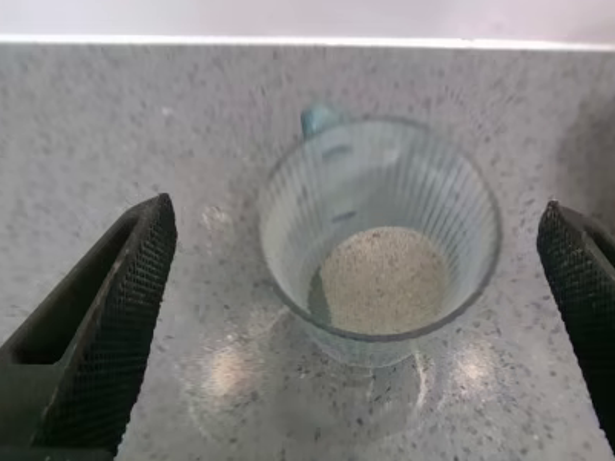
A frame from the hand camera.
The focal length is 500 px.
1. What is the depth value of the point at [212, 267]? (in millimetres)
284 mm
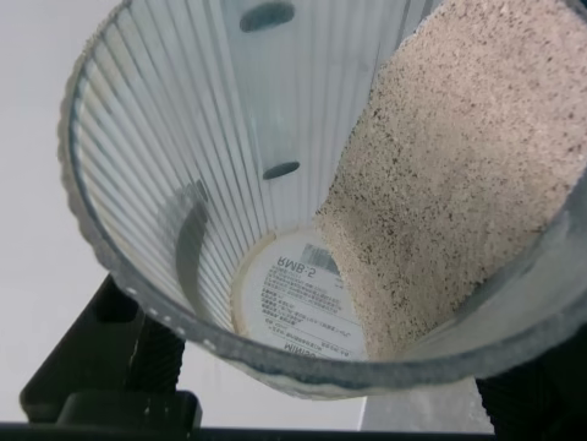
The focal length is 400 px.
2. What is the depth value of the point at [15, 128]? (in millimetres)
385 mm
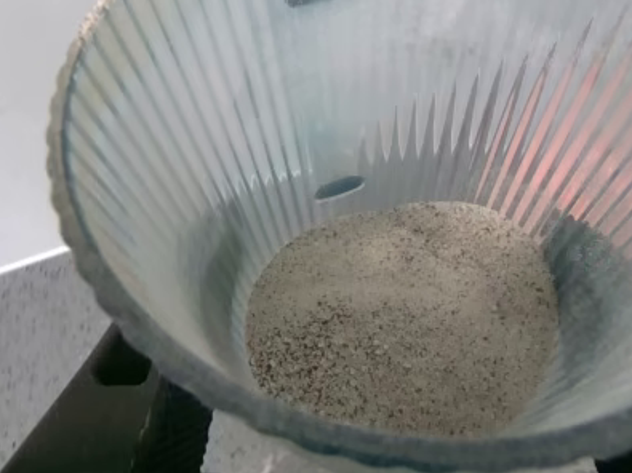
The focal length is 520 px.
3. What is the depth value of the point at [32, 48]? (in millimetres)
264 mm
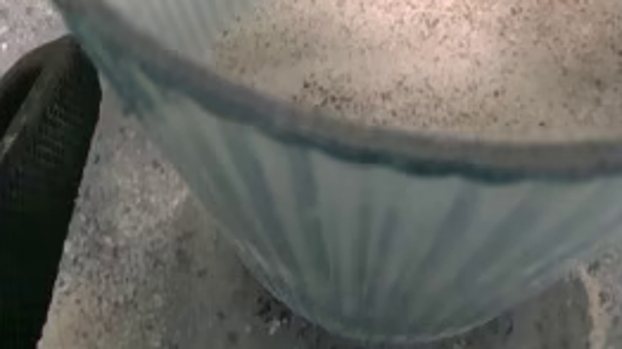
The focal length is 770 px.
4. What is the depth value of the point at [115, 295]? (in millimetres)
152 mm
